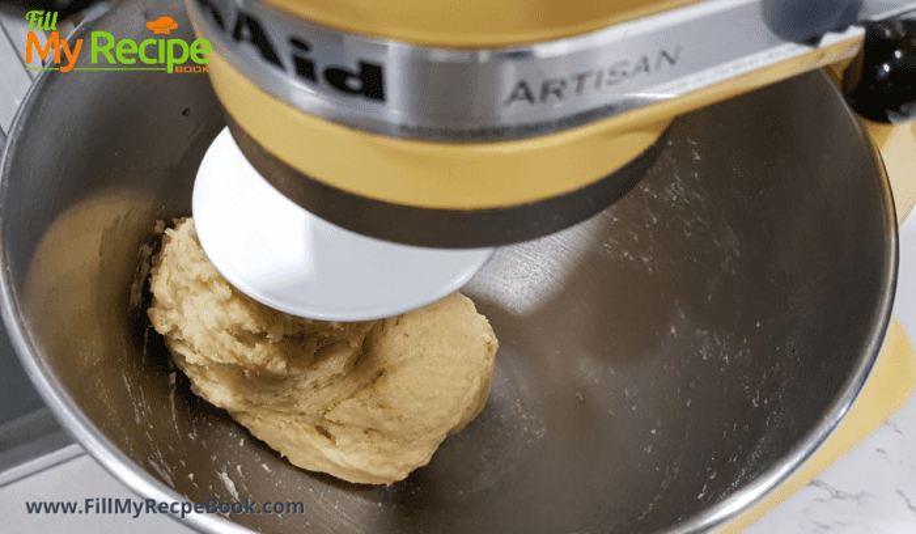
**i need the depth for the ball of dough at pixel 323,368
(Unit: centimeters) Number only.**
38.2

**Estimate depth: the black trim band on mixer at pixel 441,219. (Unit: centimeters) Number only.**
24.0

